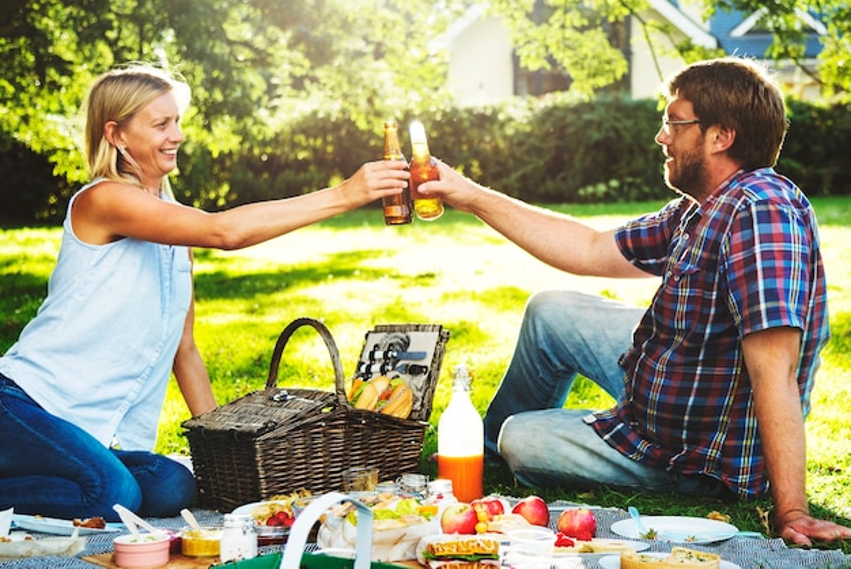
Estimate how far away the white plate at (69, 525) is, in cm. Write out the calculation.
Edges: (11, 521), (123, 531)
Actual size ≈ 38.3 cm
Size in pixels = √((123 - 11)² + (531 - 521)²) = 112 px
Focal length ≈ 1180 px
Distance = focal length · actual size / size in pixels = 1180 · 38.3 / 112 = 403.5 cm
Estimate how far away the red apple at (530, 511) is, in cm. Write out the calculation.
Edges: (512, 512), (549, 512)
Actual size ≈ 11.9 cm
Size in pixels = 549 - 512 = 37 px
Distance = focal length · actual size / size in pixels = 1180 · 11.9 / 37 = 379.5 cm
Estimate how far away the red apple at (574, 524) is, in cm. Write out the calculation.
Edges: (556, 524), (596, 524)
Actual size ≈ 12.7 cm
Size in pixels = 596 - 556 = 40 px
Distance = focal length · actual size / size in pixels = 1180 · 12.7 / 40 = 374.6 cm
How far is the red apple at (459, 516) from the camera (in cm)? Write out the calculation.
Edges: (440, 521), (478, 521)
Actual size ≈ 11.7 cm
Size in pixels = 478 - 440 = 38 px
Distance = focal length · actual size / size in pixels = 1180 · 11.7 / 38 = 363.3 cm
